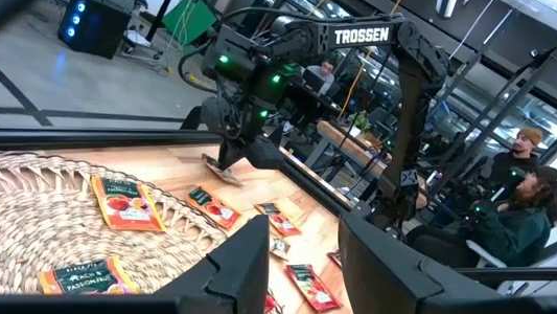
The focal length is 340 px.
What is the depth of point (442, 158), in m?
2.698
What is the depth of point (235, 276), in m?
0.066
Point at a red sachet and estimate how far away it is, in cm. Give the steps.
Position in the image: (311, 287)
Opposite edges: (295, 264), (328, 309)
Size in the image = sqrt((328 - 295)^2 + (309 - 264)^2) = 56 px
True size ≈ 7.3 cm
Depth = focal length * true size / size in the image = 340 * 7.3 / 56 = 44.3 cm
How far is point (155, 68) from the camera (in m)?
3.851
